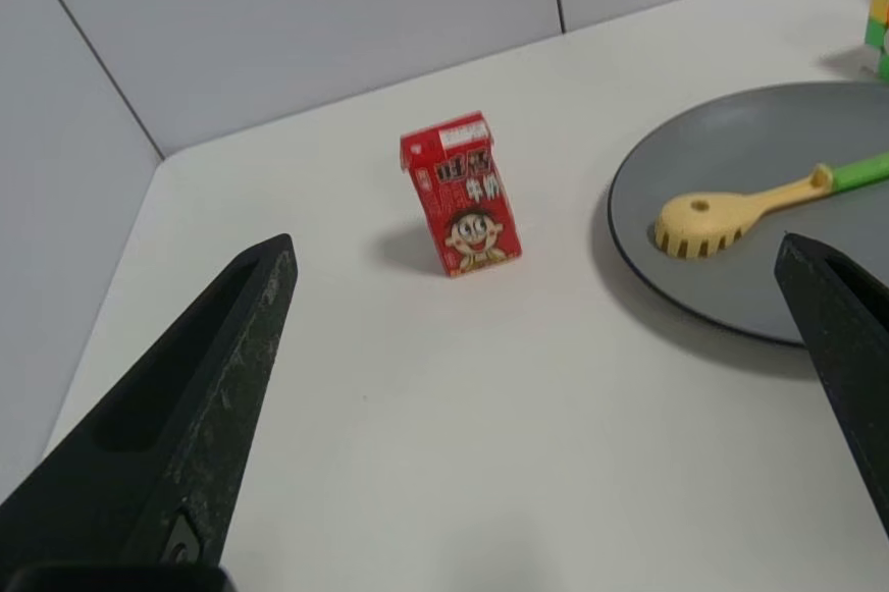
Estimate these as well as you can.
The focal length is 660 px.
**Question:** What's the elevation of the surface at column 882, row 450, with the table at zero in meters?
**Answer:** 0.18 m.

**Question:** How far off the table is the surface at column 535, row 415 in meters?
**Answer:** 0.00 m.

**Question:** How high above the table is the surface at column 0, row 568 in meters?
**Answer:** 0.22 m.

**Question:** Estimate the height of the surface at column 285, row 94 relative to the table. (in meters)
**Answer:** 0.02 m.

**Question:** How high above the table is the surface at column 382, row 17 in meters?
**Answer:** 0.06 m.

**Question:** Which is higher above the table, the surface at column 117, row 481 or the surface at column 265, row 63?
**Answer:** The surface at column 117, row 481.

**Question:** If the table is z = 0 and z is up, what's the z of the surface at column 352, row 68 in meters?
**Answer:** 0.02 m.

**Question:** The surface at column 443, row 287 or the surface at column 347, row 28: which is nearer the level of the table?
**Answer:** The surface at column 443, row 287.

